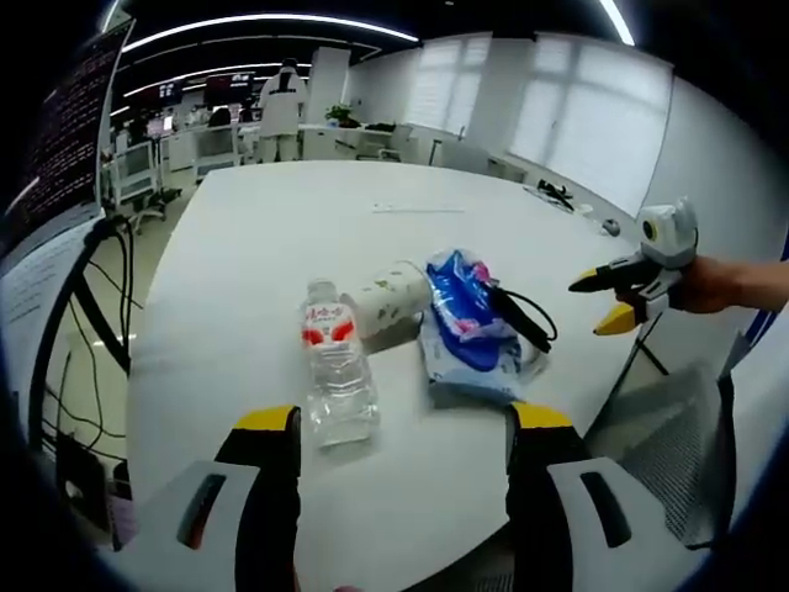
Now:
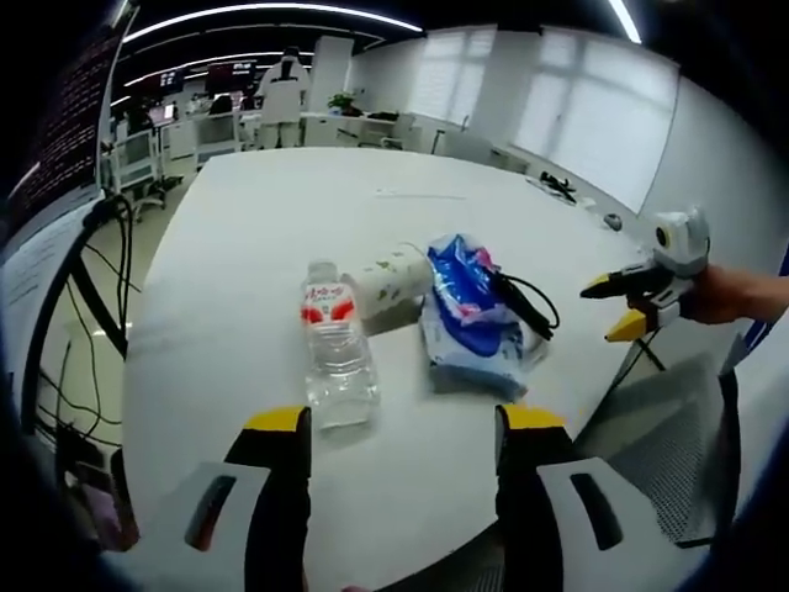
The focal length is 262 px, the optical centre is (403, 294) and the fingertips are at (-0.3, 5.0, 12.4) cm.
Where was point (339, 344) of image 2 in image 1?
[340, 365]
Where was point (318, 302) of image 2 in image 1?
[319, 323]
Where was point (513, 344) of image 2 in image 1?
[511, 358]
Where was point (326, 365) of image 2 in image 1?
[327, 386]
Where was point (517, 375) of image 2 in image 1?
[515, 389]
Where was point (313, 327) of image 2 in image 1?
[314, 348]
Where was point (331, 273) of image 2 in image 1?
[330, 293]
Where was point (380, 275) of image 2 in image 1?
[378, 295]
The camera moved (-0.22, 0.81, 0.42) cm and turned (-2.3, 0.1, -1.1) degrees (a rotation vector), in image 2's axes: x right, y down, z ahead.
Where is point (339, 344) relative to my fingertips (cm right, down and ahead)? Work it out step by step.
Match in image 1: (340, 365)
Lens distortion: small
With the camera's turn undone = (340, 365) rotated by (2.3, -0.1, 1.1) degrees = (339, 353)
Disparity in y = 353 - 344 = 9 px, too small to triangulate
Estimated depth ≈ 18.8 cm
Right of the camera ≈ -4.7 cm
Down from the camera ≈ 3.7 cm
From the fingertips = (right, down, depth) - fingertips = (-4.7, 3.7, 18.8) - (-0.3, 5.0, 12.4) = (-4.4, -1.3, 6.4) cm
Between the fingers? no
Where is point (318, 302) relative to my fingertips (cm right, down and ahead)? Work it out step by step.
Match in image 1: (319, 323)
Lens distortion: small
With the camera's turn undone = (319, 323) rotated by (2.3, -0.1, 1.1) degrees = (318, 311)
Disparity in y = 311 - 302 = 9 px, too small to triangulate
Estimated depth ≈ 21.1 cm
Right of the camera ≈ -7.1 cm
Down from the camera ≈ 0.7 cm
From the fingertips = (right, down, depth) - fingertips = (-7.1, 0.7, 21.1) - (-0.3, 5.0, 12.4) = (-6.8, -4.3, 8.7) cm
Between the fingers? no
